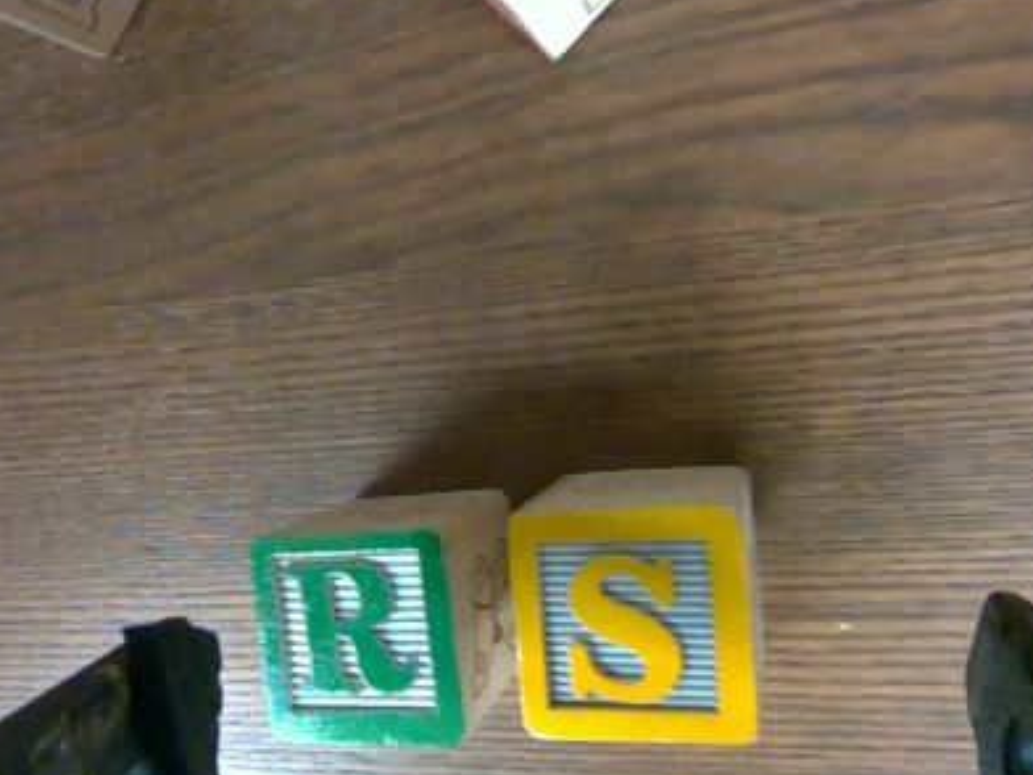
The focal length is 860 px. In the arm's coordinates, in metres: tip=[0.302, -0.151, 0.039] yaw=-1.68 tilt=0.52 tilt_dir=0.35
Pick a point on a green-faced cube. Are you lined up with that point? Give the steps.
Green-faced cube: pixel (383, 583)
Going straight down, the gripper lands at: (588, 622)
Offset right in the image ~ -0.028 m
Offset up in the image ~ 0.003 m
Image right, in the arm's axes = (cos(yaw), sin(yaw)) = (cos(-1.68), sin(-1.68)) = (-0.109, -0.994)
Image up, in the arm's axes = (-sin(yaw), cos(yaw)) = (0.994, -0.109)
Move = offset right * image right + offset up * image up = -0.028 * (-0.109, -0.994) + 0.003 * (0.994, -0.109) = (0.006, 0.028) m
Target = tip + move = (0.302, -0.151) + (0.006, 0.028) = (0.308, -0.123) m
Distance to move = sqrt(0.006**2 + 0.028**2) = 0.029 m
Lined up (within 0.02 m)? 0.029 >= 0.02, so no
